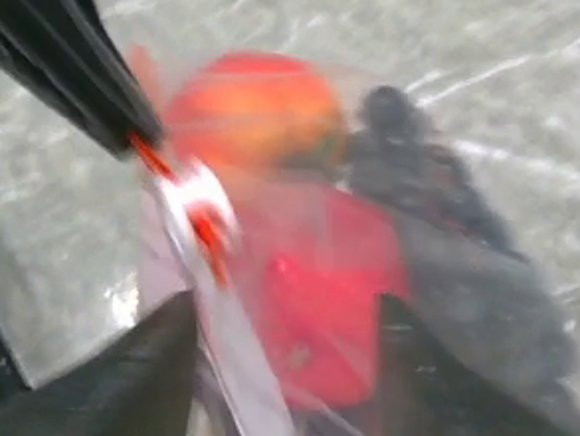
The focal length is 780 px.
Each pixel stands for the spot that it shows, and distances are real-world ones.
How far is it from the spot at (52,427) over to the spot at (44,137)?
Roughly 43.9 cm in a straight line.
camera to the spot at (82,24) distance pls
15.4 cm or so.
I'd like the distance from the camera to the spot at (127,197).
Approximately 47.0 cm.
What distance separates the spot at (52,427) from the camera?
Estimated at 8.4 cm.
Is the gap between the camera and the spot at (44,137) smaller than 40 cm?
no
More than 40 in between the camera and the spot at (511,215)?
no
